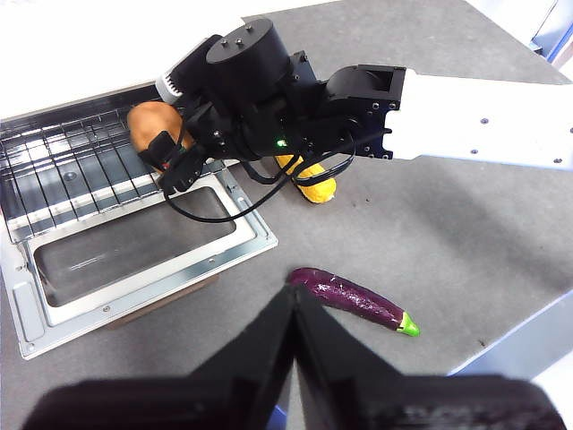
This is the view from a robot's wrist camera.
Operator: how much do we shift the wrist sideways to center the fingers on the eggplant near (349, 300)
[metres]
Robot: 0.066 metres right
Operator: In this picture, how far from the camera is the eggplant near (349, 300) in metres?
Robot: approx. 0.489 metres
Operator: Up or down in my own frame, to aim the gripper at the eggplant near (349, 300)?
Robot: down
